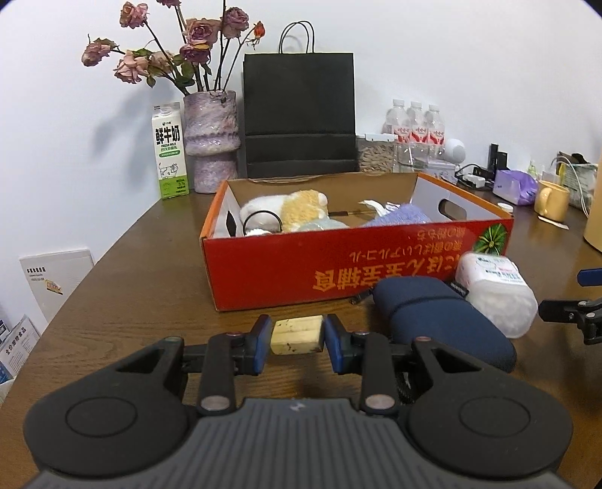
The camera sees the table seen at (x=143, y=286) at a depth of 28.3 cm.
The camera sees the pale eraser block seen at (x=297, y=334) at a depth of 14.3 cm.
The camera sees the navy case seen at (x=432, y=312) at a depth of 16.2 cm.
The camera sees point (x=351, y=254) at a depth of 23.1 cm.
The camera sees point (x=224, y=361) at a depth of 8.0 cm.
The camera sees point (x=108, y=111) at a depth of 59.0 cm.
